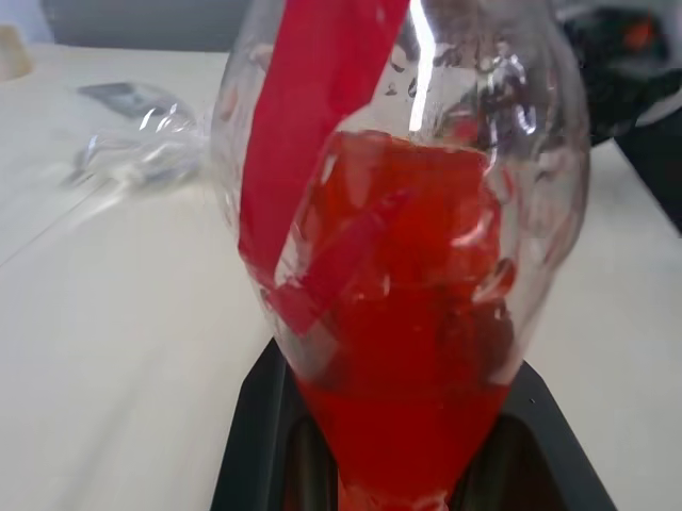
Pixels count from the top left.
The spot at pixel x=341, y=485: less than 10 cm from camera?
yes
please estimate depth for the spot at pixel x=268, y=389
roughly 6.5 cm
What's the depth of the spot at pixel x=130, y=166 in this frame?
roughly 32.1 cm
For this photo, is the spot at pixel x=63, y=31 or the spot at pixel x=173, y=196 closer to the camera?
the spot at pixel x=173, y=196
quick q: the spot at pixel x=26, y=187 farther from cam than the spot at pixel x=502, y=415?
yes
